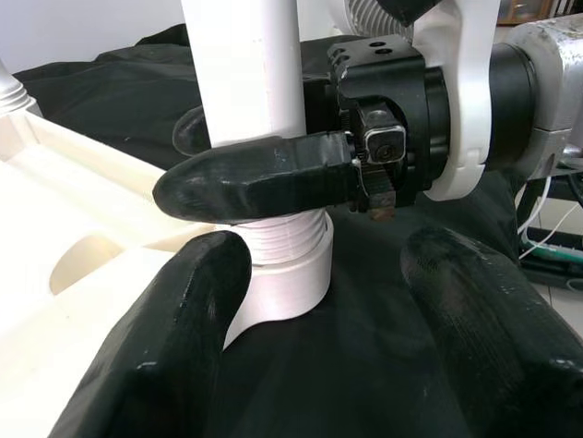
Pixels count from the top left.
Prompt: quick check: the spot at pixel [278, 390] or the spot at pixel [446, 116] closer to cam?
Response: Comparing the spot at pixel [278, 390] and the spot at pixel [446, 116], the smaller distance from the camera belongs to the spot at pixel [446, 116].

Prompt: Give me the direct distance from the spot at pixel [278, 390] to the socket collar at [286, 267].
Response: Taking depth into account, the spot at pixel [278, 390] and the socket collar at [286, 267] are 5.8 centimetres apart.

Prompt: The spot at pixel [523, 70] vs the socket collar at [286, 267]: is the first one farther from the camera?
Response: No

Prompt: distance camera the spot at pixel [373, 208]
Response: The spot at pixel [373, 208] sits 11.8 centimetres from the camera.

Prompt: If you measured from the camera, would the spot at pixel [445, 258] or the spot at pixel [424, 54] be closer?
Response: Comparing the spot at pixel [445, 258] and the spot at pixel [424, 54], the smaller distance from the camera belongs to the spot at pixel [445, 258].

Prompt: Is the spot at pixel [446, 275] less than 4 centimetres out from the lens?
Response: No

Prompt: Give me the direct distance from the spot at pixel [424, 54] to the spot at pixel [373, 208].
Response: The real-world distance between the spot at pixel [424, 54] and the spot at pixel [373, 208] is approximately 5.3 centimetres.

